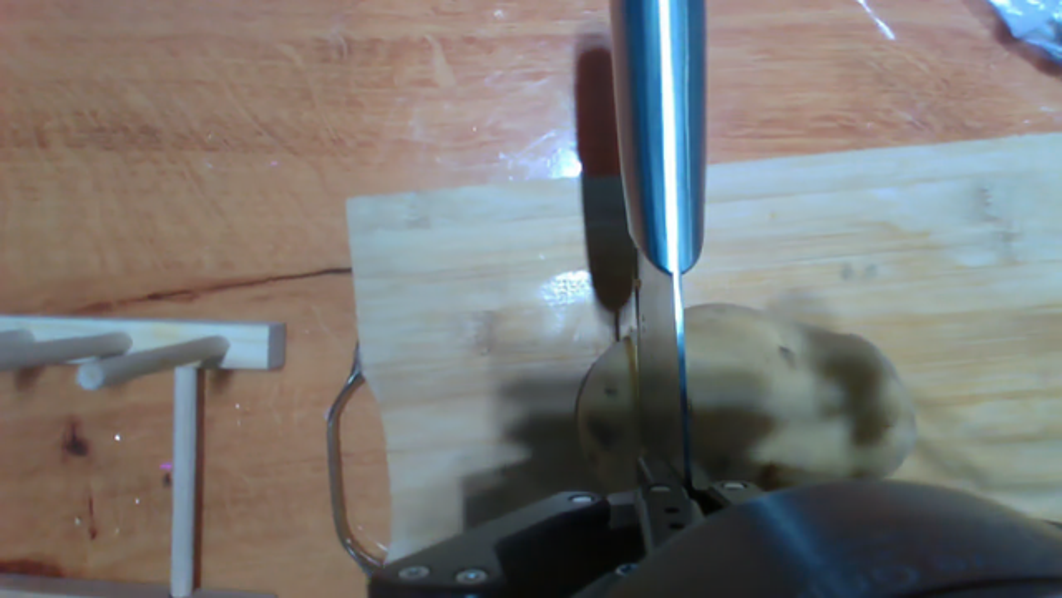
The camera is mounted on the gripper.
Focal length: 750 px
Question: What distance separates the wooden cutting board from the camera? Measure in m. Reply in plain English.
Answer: From where the picture was taken, the wooden cutting board is about 0.325 metres away.

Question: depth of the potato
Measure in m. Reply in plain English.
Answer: The camera is separated from the potato by 0.265 metres.

